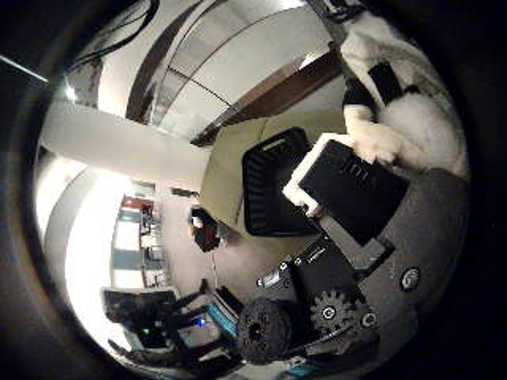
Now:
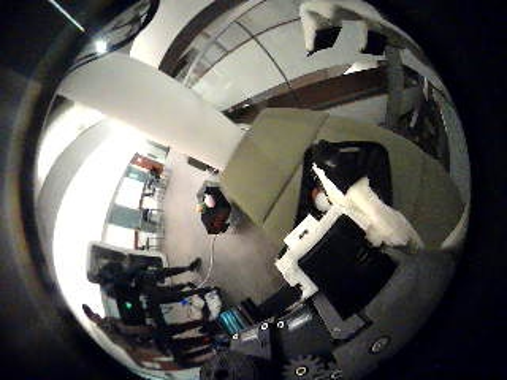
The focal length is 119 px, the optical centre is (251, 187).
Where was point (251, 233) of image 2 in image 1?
[240, 243]
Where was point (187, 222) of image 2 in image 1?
[186, 249]
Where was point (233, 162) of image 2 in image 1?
[205, 181]
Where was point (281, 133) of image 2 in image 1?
[234, 146]
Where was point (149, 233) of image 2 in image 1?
[155, 270]
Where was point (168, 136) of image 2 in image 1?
[143, 172]
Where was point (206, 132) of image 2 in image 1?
[177, 162]
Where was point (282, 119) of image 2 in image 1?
[234, 134]
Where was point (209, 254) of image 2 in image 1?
[212, 272]
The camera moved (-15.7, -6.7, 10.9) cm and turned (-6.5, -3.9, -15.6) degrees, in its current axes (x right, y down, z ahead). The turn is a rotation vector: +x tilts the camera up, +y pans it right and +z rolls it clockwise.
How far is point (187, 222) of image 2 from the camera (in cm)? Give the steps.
In image 1: (186, 249)
Lens distortion: too large to triangulate
Depth by eye ≈ 224.0 cm
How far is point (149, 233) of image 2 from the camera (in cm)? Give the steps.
In image 1: (155, 270)
Lens distortion: too large to triangulate
Depth by eye ≈ 376.3 cm
